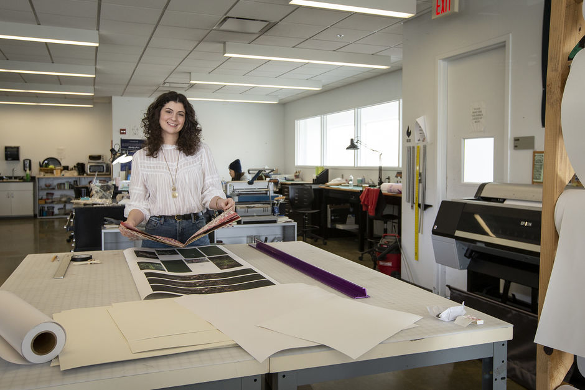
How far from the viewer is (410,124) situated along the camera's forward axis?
4773 mm

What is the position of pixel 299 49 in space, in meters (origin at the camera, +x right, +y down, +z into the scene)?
(0.09, -1.92, 6.13)

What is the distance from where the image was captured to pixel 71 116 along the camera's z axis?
11.6 m

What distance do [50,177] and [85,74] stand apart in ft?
14.7

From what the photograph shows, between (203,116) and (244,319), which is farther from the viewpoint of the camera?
(203,116)

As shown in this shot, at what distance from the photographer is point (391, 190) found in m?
5.85

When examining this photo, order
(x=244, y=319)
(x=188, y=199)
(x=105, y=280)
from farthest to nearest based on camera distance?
1. (x=188, y=199)
2. (x=105, y=280)
3. (x=244, y=319)

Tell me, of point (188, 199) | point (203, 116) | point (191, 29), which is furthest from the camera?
point (203, 116)

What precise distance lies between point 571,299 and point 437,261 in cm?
156

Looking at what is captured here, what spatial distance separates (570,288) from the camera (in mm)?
1182

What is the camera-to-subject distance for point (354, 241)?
7.65 metres

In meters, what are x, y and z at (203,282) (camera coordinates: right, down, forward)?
(-0.28, 0.28, 1.47)

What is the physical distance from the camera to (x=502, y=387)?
3.78ft

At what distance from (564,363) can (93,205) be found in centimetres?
497

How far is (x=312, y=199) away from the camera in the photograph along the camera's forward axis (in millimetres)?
7117

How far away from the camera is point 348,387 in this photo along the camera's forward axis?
262 centimetres

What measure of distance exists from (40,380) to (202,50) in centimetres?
597

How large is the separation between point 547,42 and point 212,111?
337 inches

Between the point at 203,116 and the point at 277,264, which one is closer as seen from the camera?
the point at 277,264

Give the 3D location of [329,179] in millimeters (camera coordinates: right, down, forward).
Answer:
(734, -302, 9219)

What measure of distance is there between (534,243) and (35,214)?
37.2 ft

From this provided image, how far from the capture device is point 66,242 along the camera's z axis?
7.43 metres

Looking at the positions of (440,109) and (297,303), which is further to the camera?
(440,109)
